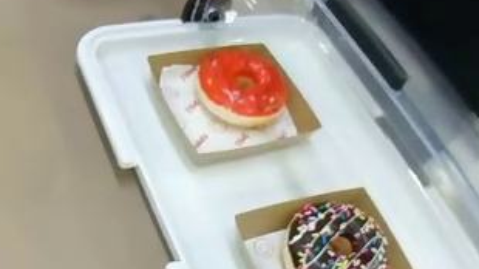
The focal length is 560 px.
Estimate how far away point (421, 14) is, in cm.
73.9
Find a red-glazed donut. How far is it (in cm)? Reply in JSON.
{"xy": [241, 85], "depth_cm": 56.2}
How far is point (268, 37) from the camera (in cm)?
64.5
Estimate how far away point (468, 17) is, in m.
0.69
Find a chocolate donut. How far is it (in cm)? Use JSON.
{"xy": [337, 245], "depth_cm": 47.7}
